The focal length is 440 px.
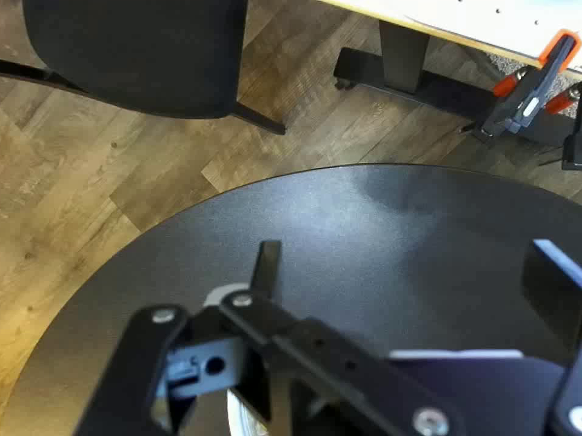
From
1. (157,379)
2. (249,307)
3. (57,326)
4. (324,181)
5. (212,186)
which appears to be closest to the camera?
(157,379)

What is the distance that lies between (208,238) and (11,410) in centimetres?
34.9

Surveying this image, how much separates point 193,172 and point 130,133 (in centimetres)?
21.1

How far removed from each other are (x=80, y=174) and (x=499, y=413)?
1.41m

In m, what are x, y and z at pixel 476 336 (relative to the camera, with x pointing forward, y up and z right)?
(0.472, -0.130, 0.203)

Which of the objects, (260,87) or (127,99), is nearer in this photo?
(127,99)

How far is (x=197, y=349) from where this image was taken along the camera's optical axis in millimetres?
112

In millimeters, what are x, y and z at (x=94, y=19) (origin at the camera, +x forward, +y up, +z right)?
(792, 342, -335)

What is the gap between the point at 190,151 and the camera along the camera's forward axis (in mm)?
1264

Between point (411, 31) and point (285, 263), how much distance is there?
19.26 inches

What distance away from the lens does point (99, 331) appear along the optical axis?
1.824ft

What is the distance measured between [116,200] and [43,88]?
377 mm

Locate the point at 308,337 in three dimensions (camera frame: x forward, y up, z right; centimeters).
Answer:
(9.3, -2.5, 0.4)

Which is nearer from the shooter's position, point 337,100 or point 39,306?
point 337,100

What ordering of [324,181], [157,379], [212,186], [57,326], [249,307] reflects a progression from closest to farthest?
[157,379]
[249,307]
[324,181]
[57,326]
[212,186]

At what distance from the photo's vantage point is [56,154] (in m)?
1.33

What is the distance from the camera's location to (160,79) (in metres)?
0.78

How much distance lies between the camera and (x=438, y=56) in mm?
1156

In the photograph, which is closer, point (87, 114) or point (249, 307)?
point (249, 307)

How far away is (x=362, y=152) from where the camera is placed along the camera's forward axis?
118.7 centimetres

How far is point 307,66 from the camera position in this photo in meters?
1.20

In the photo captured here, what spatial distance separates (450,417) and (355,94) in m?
1.18

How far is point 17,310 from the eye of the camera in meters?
1.40
